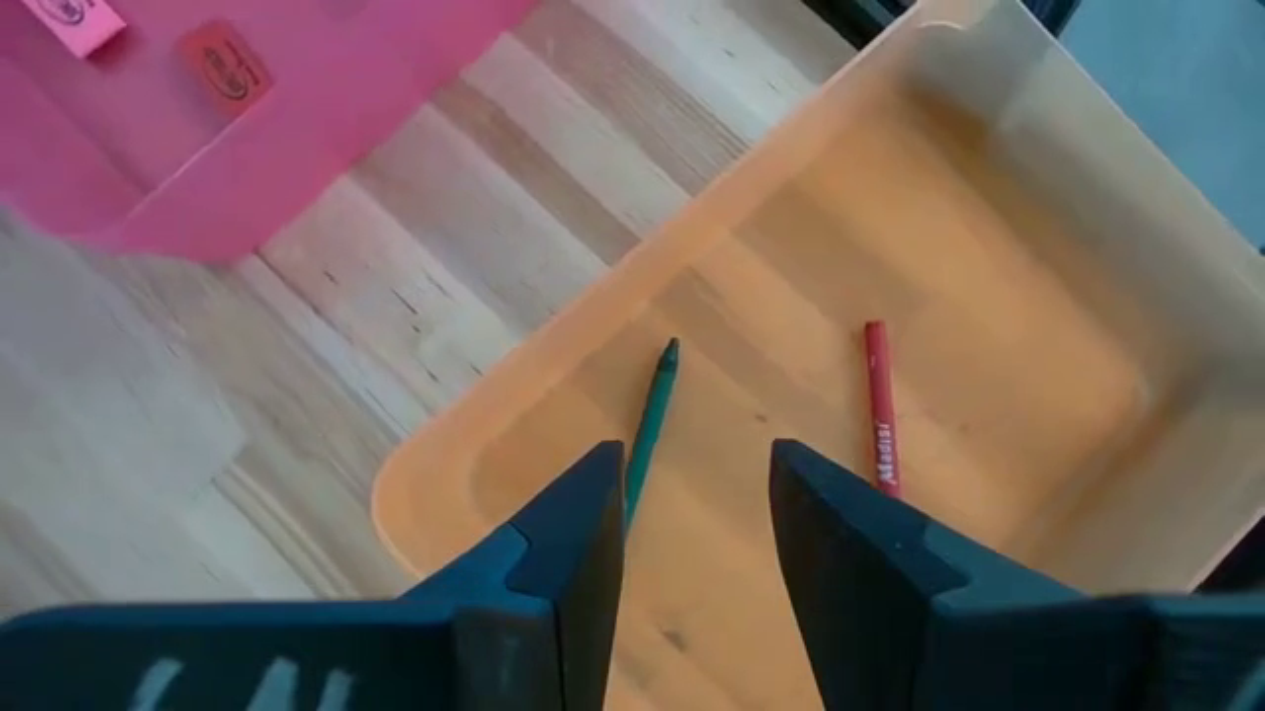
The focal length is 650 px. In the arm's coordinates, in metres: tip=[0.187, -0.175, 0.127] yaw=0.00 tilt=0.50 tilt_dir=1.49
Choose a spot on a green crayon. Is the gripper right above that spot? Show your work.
Green crayon: pixel (653, 419)
Where the gripper would land: (656, 458)
Gap right in the image: about -0.001 m
Gap up in the image: about 0.015 m
Image right, in the arm's axes = (cos(yaw), sin(yaw)) = (cos(0.00), sin(0.00)) = (1.000, 0.000)
Image up, in the arm's axes = (-sin(yaw), cos(yaw)) = (0.000, 1.000)
Move = gap right * image right + gap up * image up = -0.001 * (1.000, 0.000) + 0.015 * (0.000, 1.000) = (-0.001, 0.015) m
Target = tip + move = (0.187, -0.175) + (-0.001, 0.015) = (0.186, -0.160) m
Distance to move = sqrt((-0.001)^2 + 0.015^2) = 0.015 m
Lined up (within 0.02 m)? 0.015 < 0.02, so yes
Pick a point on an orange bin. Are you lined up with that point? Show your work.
Orange bin: pixel (989, 236)
Where the gripper would land: (656, 458)
Gap right in the image: about 0.138 m
Gap up in the image: about 0.092 m
Image right, in the arm's axes = (cos(yaw), sin(yaw)) = (cos(0.00), sin(0.00)) = (1.000, 0.000)
Image up, in the arm's axes = (-sin(yaw), cos(yaw)) = (0.000, 1.000)
Move = gap right * image right + gap up * image up = 0.138 * (1.000, 0.000) + 0.092 * (0.000, 1.000) = (0.138, 0.092) m
Target = tip + move = (0.187, -0.175) + (0.138, 0.092) = (0.325, -0.083) m
Distance to move = sqrt(0.138^2 + 0.092^2) = 0.166 m
Lined up (within 0.02 m)? 0.166 >= 0.02, so no
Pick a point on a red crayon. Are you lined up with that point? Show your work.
Red crayon: pixel (882, 403)
Where the gripper would land: (656, 458)
Gap right in the image: about 0.088 m
Gap up in the image: about 0.022 m
Image right, in the arm's axes = (cos(yaw), sin(yaw)) = (cos(0.00), sin(0.00)) = (1.000, 0.000)
Image up, in the arm's axes = (-sin(yaw), cos(yaw)) = (0.000, 1.000)
Move = gap right * image right + gap up * image up = 0.088 * (1.000, 0.000) + 0.022 * (0.000, 1.000) = (0.088, 0.022) m
Target = tip + move = (0.187, -0.175) + (0.088, 0.022) = (0.275, -0.153) m
Distance to move = sqrt(0.088^2 + 0.022^2) = 0.091 m
Lined up (within 0.02 m)? 0.091 >= 0.02, so no
